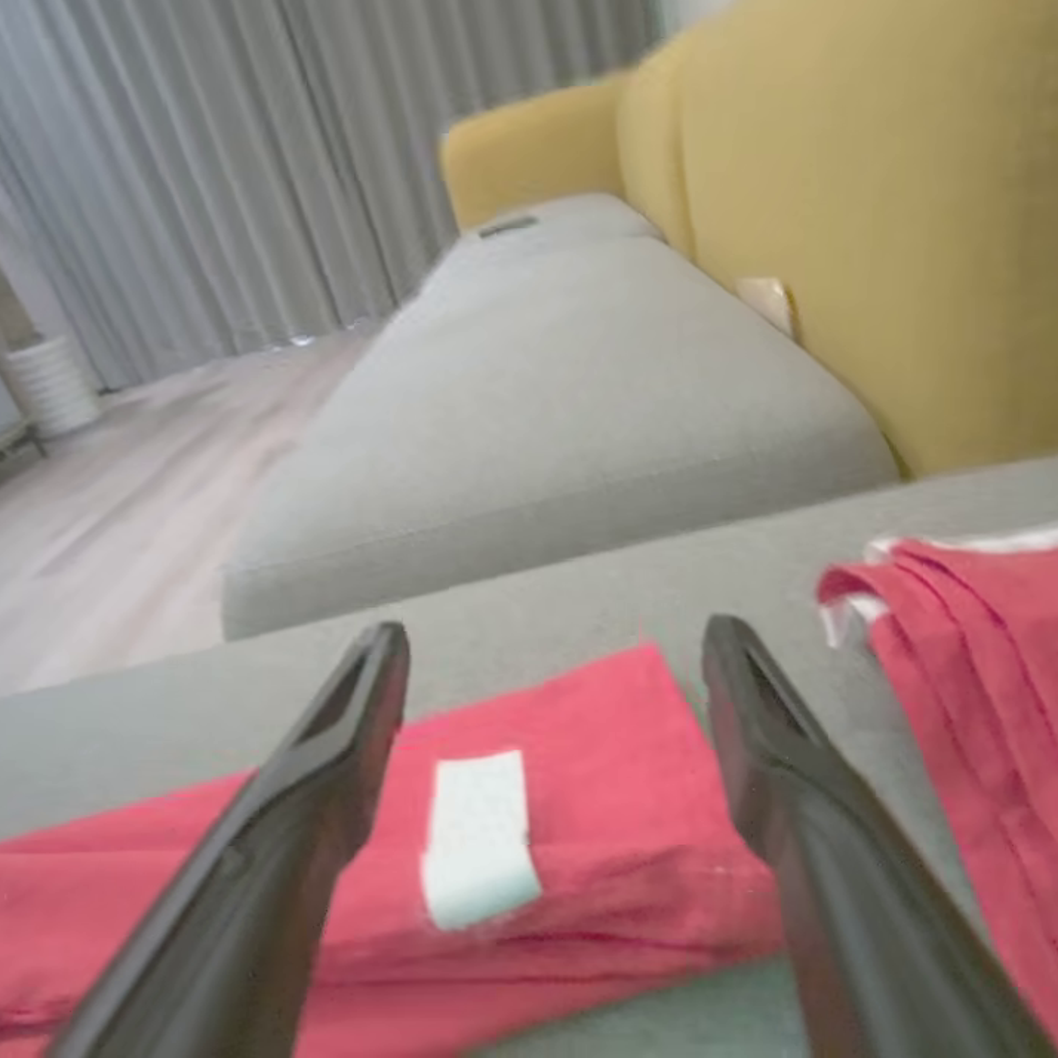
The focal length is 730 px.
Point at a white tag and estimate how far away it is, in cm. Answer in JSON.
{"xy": [480, 882], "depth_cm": 16.3}
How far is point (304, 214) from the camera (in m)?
3.369
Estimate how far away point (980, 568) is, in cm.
19.9
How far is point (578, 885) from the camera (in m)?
0.162
